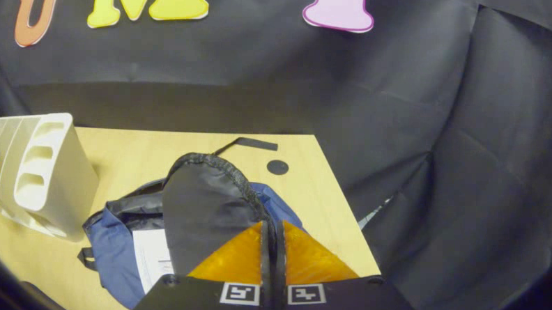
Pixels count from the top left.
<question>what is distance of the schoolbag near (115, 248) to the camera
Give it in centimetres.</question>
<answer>30.6 centimetres.</answer>
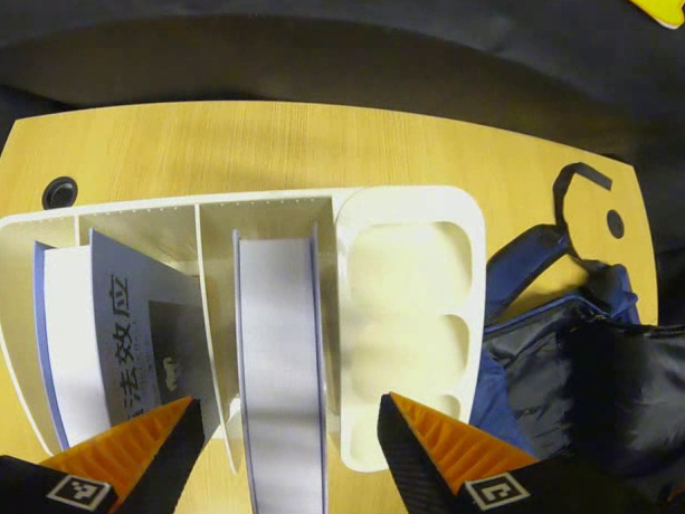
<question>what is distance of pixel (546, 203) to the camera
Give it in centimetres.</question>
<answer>43.5 centimetres.</answer>
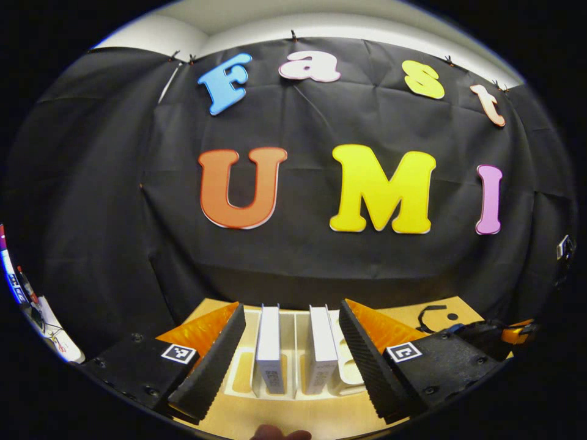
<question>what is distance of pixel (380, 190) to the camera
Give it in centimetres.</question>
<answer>49.9 centimetres.</answer>
